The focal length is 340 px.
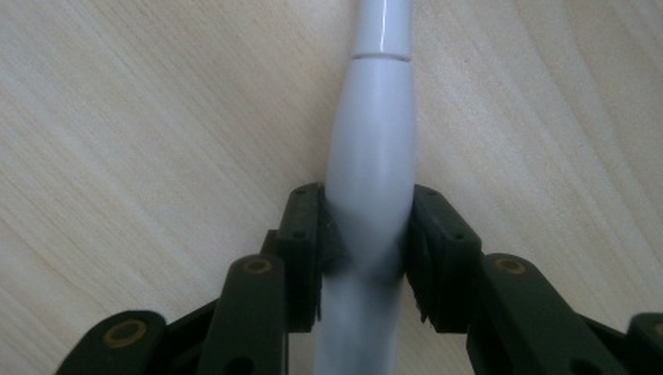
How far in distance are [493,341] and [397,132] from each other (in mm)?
48

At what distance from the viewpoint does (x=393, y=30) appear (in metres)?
0.079

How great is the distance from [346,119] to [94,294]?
0.114 m

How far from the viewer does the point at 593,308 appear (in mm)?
123

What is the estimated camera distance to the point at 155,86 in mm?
106

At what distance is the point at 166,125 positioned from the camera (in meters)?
0.109

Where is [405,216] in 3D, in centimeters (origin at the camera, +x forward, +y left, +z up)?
(8.7, -1.9, -0.7)

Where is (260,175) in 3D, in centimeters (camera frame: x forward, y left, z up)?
(11.3, 2.3, 0.4)

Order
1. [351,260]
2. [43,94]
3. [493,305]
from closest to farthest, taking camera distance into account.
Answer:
[493,305] < [351,260] < [43,94]

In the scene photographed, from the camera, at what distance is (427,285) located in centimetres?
7.8

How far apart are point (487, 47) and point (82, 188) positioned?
0.139 meters

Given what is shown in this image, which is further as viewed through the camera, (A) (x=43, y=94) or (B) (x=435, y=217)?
(A) (x=43, y=94)

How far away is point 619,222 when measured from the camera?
0.115 metres

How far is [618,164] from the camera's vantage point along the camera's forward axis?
4.33 inches

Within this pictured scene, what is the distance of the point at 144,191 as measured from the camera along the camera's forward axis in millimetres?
114

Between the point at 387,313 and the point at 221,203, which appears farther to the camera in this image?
the point at 221,203

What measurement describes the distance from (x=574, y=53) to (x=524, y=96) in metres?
0.018

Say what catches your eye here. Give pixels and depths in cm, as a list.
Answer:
- white electric toothbrush (372, 164): 8.1 cm
